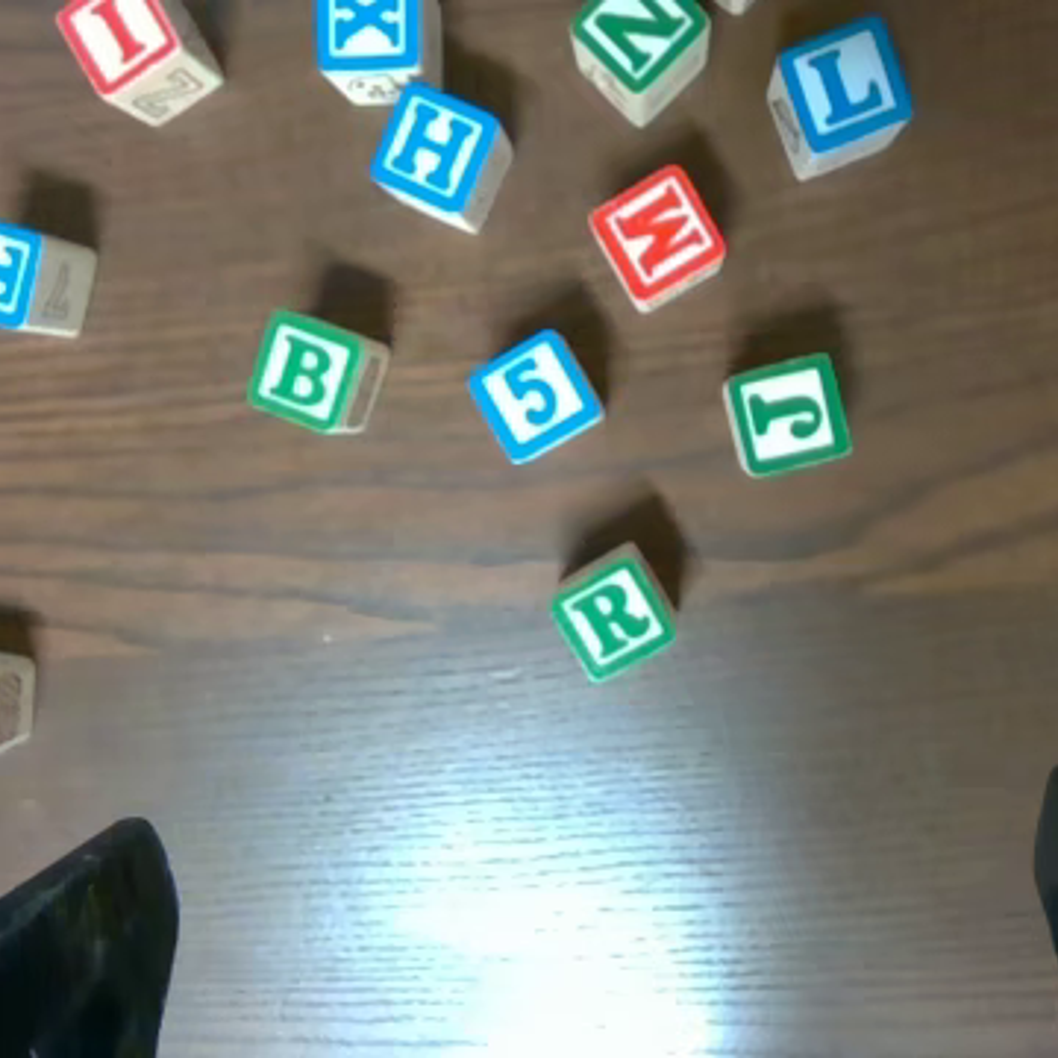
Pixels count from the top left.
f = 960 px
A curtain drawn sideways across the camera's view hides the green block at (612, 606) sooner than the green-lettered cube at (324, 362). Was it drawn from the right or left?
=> right
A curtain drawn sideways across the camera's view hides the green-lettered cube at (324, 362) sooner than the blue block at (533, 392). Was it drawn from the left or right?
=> left
